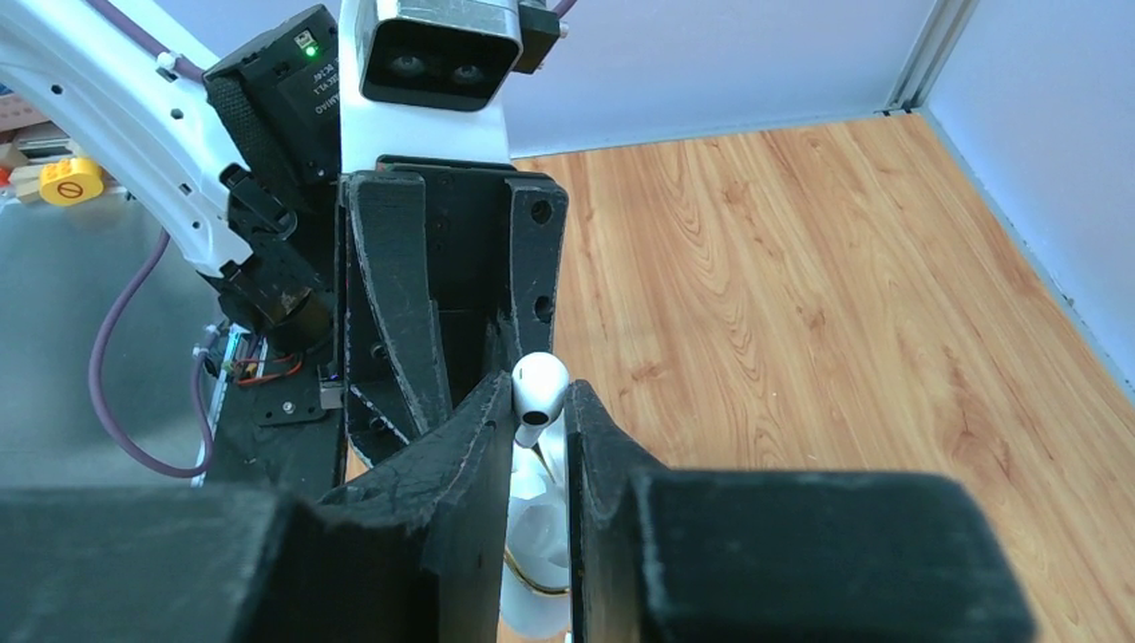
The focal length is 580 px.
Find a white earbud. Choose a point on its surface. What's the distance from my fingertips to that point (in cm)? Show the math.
Where the fingertips would meet: pixel (538, 388), depth: about 14.9 cm
White earbud: pixel (541, 378), depth: about 13.7 cm
Forward = object depth - fingertip depth = 13.7 - 14.9 = -1.2 cm
Right of the fingertips: about 0.1 cm
Down from the fingertips: about -0.4 cm
Straight-line distance = sqrt(forward^2 + right^2 + down^2) = sqrt((-1.2)^2 + 0.1^2 + (-0.4)^2) = 1.3 cm
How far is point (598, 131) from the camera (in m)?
0.797
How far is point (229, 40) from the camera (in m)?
0.645
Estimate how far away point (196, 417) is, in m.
0.546
